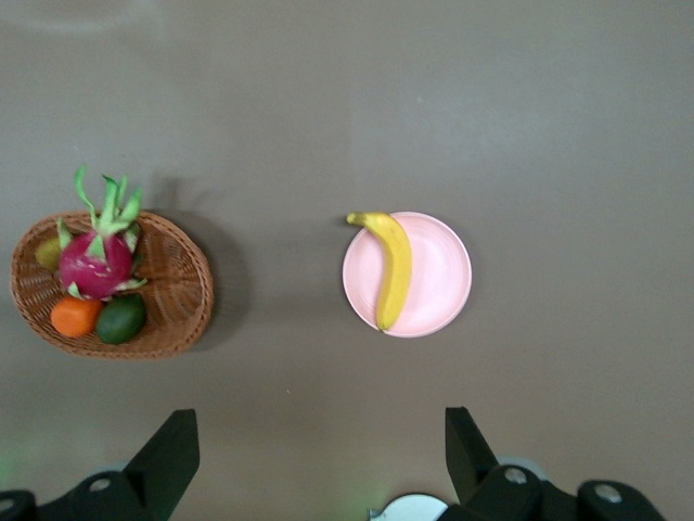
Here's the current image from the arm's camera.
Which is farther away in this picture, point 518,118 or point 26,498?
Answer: point 518,118
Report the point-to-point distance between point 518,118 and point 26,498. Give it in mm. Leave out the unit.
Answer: 668
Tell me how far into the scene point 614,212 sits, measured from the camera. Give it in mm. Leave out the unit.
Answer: 625
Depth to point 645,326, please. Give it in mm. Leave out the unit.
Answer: 653
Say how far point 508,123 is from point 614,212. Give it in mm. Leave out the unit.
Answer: 209
